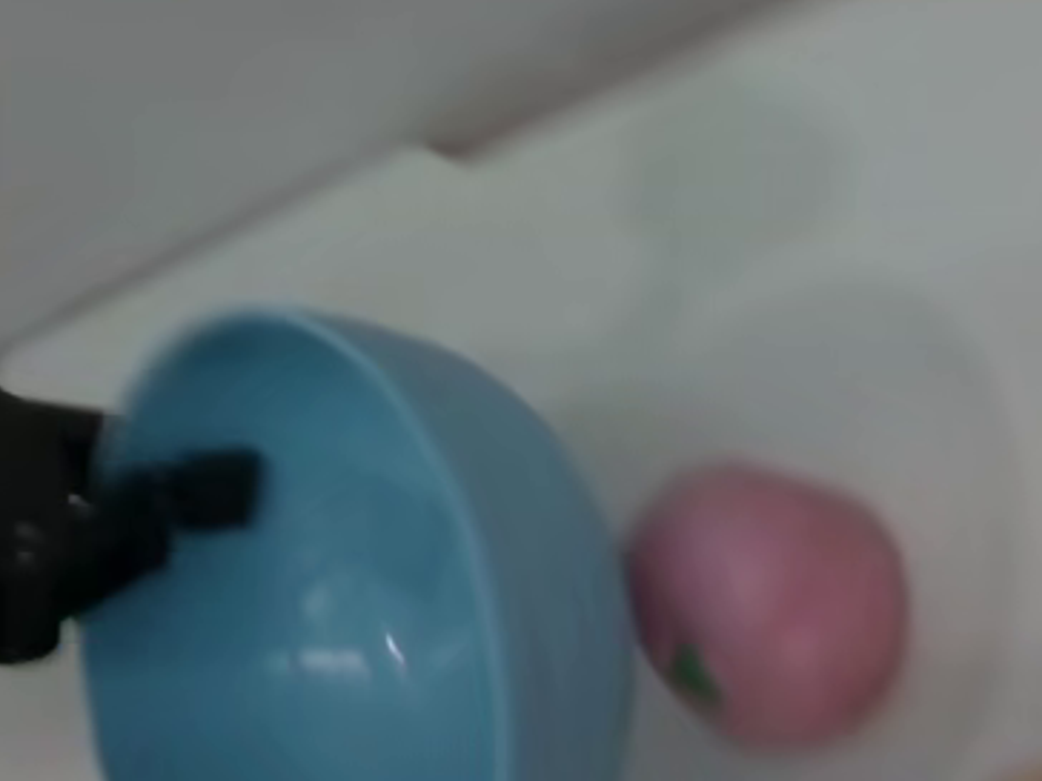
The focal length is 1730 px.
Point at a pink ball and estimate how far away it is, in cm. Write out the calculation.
Pixel: (771, 602)
Opposite edges: (768, 470), (768, 750)
Size in pixels = 750 - 470 = 280 px
True size ≈ 5.9 cm
Distance from the camera = focal length * true size / size in pixels = 1730 * 5.9 / 280 = 36.5 cm
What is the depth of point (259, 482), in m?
0.453
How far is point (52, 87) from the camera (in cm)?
68.5
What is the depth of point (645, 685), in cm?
44.1
